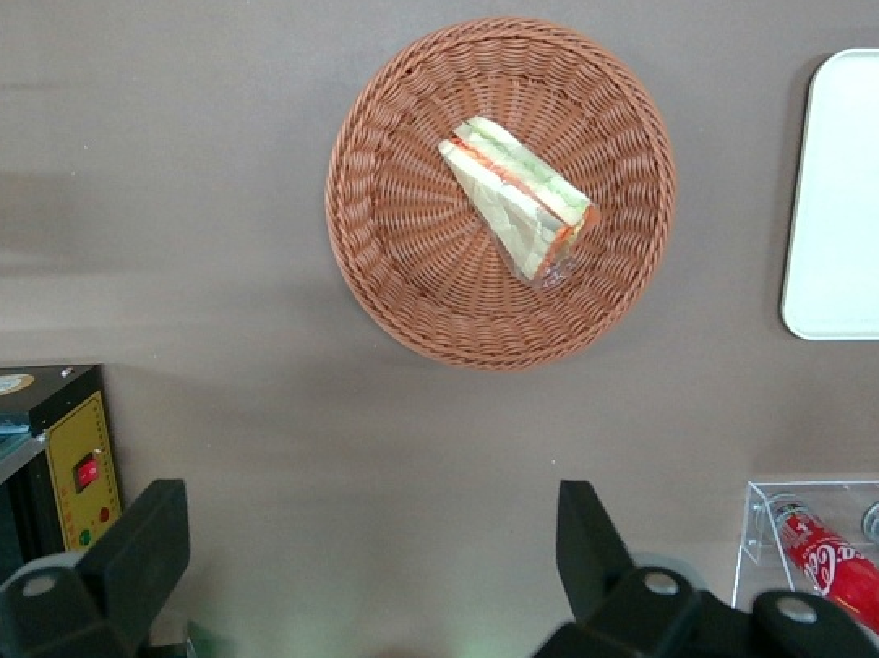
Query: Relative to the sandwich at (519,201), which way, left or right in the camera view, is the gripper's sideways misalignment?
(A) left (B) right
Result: A
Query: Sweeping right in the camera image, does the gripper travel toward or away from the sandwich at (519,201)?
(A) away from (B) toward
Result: B
